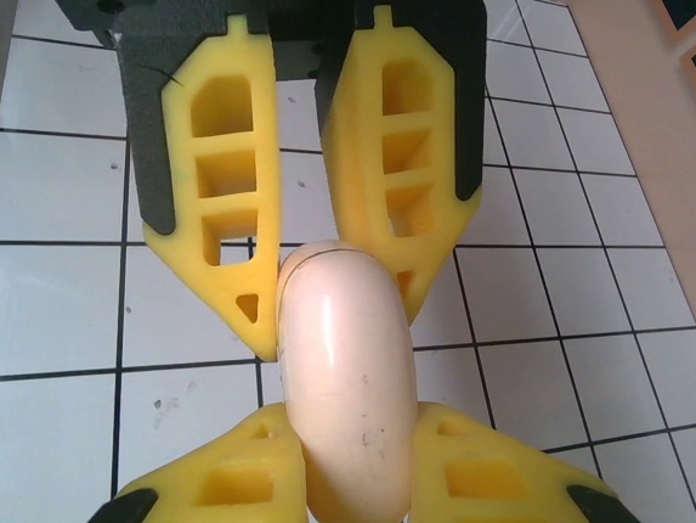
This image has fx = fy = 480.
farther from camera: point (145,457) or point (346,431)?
point (145,457)

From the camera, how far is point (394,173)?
10.6 cm

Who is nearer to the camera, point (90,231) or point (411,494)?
point (411,494)

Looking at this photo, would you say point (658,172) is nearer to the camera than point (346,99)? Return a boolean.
false

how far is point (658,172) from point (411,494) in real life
66.6 cm

